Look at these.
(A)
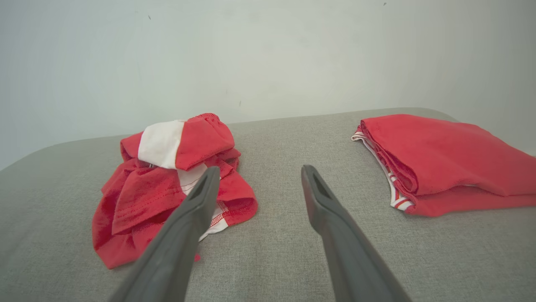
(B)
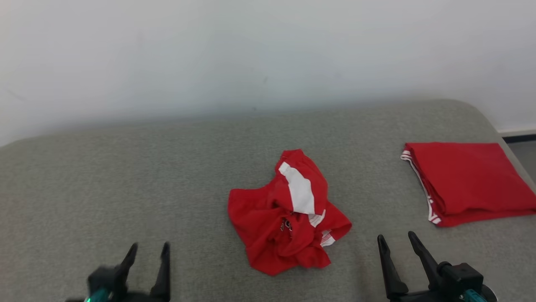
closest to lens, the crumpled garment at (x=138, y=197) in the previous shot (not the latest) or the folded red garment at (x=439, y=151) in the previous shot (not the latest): the crumpled garment
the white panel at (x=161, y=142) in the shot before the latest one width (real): 37 millimetres
